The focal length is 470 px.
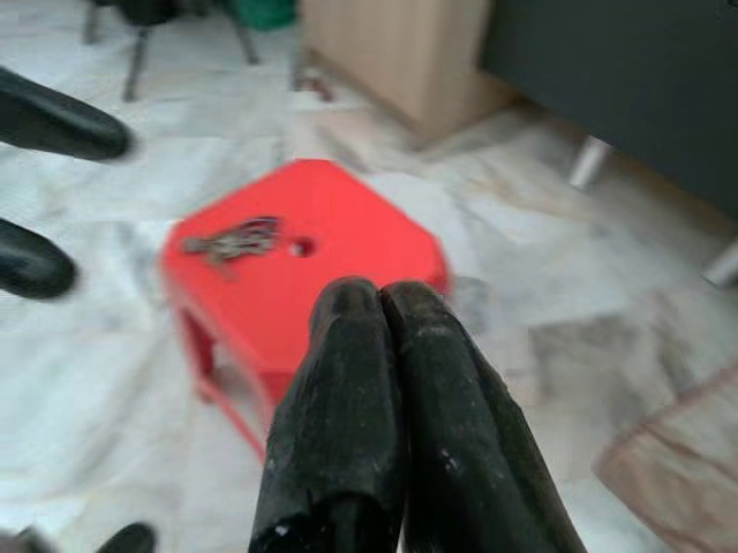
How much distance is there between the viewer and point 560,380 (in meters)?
0.939

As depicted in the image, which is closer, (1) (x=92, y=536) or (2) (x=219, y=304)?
(2) (x=219, y=304)

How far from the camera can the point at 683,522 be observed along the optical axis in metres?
0.530

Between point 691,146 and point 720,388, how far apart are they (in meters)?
0.705

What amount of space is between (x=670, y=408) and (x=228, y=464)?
27.22 inches

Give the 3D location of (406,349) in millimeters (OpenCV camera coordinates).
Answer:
(6, 11, 67)

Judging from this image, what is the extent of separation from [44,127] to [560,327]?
1027 millimetres

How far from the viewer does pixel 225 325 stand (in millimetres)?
483

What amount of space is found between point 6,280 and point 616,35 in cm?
111.0

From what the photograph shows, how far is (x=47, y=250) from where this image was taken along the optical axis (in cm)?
15.1

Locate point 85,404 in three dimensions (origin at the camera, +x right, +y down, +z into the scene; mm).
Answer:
(-533, 256, 876)

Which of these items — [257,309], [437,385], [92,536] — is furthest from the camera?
[92,536]

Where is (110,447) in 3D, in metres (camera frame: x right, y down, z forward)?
(-0.464, 0.321, 0.835)

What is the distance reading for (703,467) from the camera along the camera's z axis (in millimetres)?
472

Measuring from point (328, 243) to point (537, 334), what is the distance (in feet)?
2.085

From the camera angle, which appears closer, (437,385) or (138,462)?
(437,385)

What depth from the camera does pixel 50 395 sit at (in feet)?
2.900

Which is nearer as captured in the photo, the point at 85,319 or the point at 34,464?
the point at 34,464

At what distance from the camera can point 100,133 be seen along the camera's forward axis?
0.186m

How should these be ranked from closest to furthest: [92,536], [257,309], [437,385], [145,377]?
[437,385]
[257,309]
[92,536]
[145,377]

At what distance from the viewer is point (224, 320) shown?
0.485 metres

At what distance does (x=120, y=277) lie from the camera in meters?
1.054

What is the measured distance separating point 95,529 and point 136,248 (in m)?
0.602
